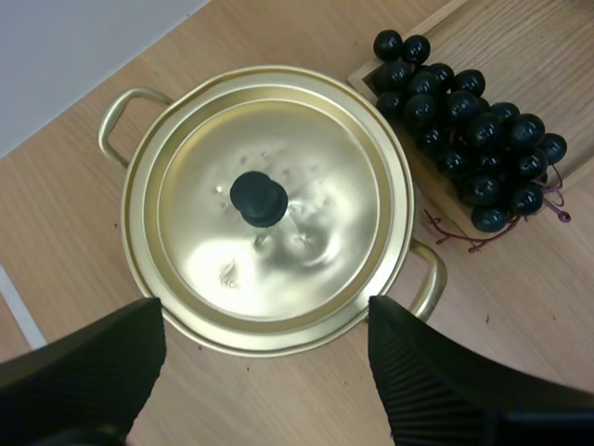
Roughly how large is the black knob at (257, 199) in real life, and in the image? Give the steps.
Physical size: about 2.4 cm
Endpoints: (242, 216), (275, 182)
Apparent size = sqrt((275 - 242)^2 + (216 - 182)^2) = 47 px
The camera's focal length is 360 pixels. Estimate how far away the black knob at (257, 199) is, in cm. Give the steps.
Depth = focal length * physical size / apparent size = 360 * 2.4 / 47 = 18.4 cm
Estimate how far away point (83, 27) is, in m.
0.326
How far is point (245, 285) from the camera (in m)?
0.206
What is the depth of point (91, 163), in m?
0.306
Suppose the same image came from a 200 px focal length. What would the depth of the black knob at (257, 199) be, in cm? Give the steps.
Depth = focal length * physical size / apparent size = 200 * 2.4 / 47 = 10.2 cm
